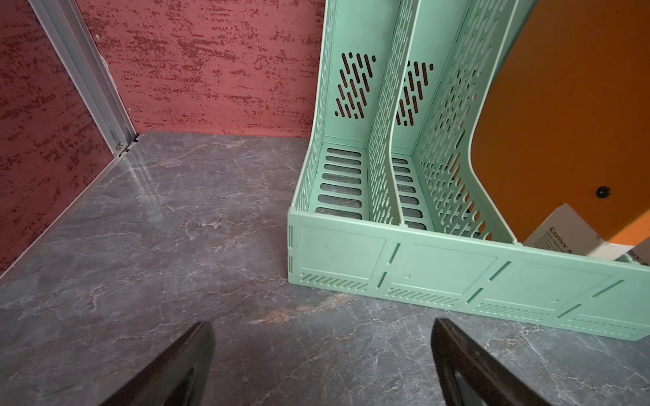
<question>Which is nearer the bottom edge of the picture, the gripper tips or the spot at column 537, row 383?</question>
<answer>the spot at column 537, row 383</answer>
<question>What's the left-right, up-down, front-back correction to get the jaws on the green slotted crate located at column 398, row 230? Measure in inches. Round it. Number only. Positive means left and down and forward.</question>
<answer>-2, 0, 3</answer>
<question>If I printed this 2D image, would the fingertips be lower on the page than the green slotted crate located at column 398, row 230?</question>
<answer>yes</answer>
